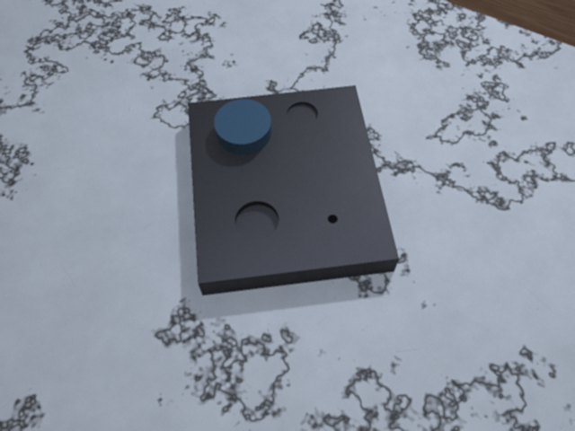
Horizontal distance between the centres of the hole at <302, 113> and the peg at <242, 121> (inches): 2.3
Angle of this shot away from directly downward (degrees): 29
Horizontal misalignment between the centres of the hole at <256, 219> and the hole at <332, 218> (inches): 2.5
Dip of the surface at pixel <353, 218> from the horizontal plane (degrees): 0
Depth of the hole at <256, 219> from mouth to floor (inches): 0.3
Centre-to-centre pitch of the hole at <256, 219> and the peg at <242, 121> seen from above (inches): 3.7
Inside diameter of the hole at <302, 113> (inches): 1.2
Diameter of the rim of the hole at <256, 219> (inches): 1.5
